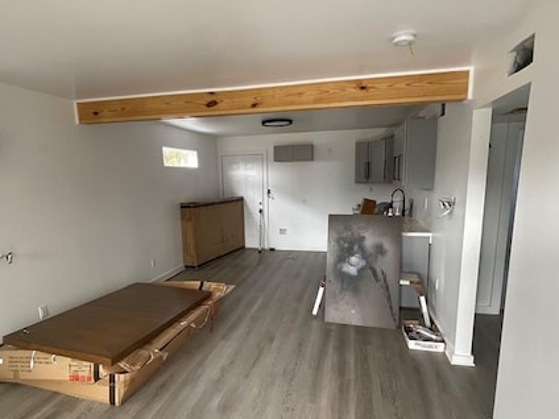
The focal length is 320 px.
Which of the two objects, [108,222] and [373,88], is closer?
[373,88]

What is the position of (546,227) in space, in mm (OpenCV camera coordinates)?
(1146, 89, 1471)

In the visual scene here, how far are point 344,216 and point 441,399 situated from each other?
178 cm

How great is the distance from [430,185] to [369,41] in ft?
6.44

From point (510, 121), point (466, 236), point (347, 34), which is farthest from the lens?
point (510, 121)

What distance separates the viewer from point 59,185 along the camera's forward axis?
9.66ft

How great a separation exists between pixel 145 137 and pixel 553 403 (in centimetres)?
462

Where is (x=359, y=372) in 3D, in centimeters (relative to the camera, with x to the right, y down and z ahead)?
(62, 130, 247)

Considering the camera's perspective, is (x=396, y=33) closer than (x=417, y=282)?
Yes

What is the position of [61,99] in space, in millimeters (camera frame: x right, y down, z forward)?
(-2118, -1045, 2994)

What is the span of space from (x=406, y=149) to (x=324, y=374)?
93.5 inches

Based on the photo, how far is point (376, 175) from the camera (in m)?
5.36

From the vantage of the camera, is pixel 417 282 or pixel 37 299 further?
pixel 417 282

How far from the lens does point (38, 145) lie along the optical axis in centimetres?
274

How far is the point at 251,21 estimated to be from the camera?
1.63m

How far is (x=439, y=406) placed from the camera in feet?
6.91

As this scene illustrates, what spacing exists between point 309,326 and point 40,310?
256 centimetres

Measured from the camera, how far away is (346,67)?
2.37m

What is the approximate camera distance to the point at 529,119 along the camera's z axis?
1657mm

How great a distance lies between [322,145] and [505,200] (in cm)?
348

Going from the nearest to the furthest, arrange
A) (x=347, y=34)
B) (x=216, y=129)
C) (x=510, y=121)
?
(x=347, y=34) < (x=510, y=121) < (x=216, y=129)

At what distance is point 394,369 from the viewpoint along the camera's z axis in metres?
2.52

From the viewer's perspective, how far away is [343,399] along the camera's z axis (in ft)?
7.00
